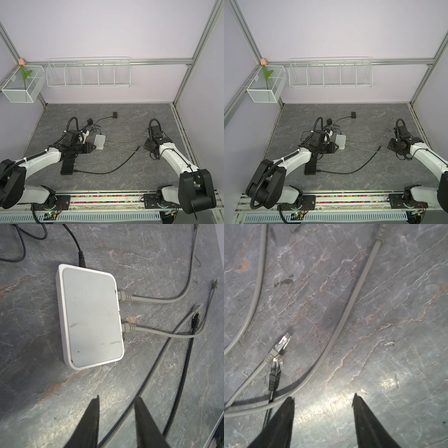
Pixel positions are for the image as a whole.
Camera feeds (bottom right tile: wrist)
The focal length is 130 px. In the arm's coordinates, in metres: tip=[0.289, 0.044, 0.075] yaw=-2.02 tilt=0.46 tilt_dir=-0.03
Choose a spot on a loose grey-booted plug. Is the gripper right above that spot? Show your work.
Loose grey-booted plug: at (281, 345)
Spot straight below the gripper: (331, 372)
Error right in the image ~ -0.059 m
Error up in the image ~ 0.033 m
Image right, in the arm's axes = (cos(yaw), sin(yaw)) = (cos(-2.02), sin(-2.02)) = (-0.434, -0.901)
Image up, in the arm's axes = (-sin(yaw), cos(yaw)) = (0.901, -0.434)
Move = error right * image right + error up * image up = -0.059 * (-0.434, -0.901) + 0.033 * (0.901, -0.434) = (0.055, 0.039) m
New position = tip + move = (0.289, 0.044) + (0.055, 0.039) = (0.344, 0.083) m
Length of the move = sqrt(0.055**2 + 0.039**2) = 0.067 m
Lined up (within 0.02 m)? 0.067 >= 0.02, so no
